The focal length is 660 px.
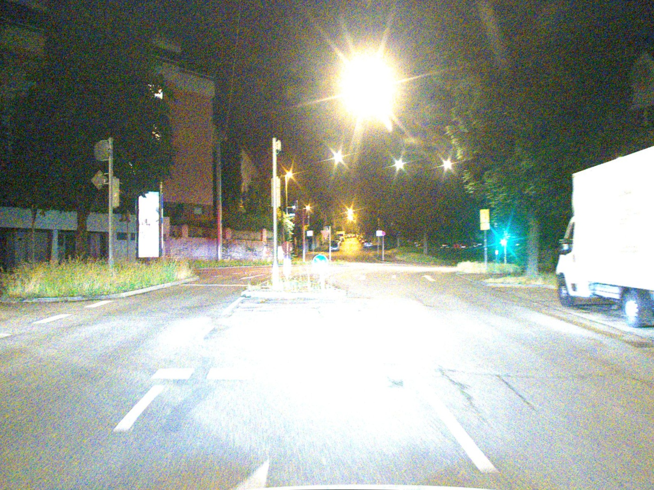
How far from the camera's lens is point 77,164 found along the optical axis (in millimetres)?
27215

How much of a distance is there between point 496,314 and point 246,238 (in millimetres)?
37824

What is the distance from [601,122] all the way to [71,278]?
17698 millimetres

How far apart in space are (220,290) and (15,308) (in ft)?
22.2

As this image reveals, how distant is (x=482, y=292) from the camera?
20479 millimetres

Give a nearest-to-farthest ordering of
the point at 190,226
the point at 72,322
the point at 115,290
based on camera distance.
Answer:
the point at 72,322
the point at 115,290
the point at 190,226

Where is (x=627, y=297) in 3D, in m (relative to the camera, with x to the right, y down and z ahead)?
(5.73, 0.95, 12.46)

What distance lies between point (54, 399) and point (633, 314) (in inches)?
397

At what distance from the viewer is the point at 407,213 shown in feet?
235

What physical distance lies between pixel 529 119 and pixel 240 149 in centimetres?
4697

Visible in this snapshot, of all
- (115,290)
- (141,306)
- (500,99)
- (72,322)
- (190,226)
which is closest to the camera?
(72,322)

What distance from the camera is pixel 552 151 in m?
21.0

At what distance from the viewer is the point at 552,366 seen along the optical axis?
27.3ft

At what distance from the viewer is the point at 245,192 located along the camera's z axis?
186ft

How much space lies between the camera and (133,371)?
795 centimetres

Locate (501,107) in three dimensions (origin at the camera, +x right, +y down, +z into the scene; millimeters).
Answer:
(5822, -4387, 21901)

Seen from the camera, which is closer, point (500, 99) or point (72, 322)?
point (72, 322)

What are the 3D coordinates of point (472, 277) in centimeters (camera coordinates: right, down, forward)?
(635, 133, 2868)

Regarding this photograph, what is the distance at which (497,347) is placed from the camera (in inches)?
382

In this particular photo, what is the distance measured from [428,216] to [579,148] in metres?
51.4

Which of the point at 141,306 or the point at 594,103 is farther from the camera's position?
the point at 594,103

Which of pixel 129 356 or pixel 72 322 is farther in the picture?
pixel 72 322

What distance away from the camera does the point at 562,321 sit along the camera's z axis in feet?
41.8
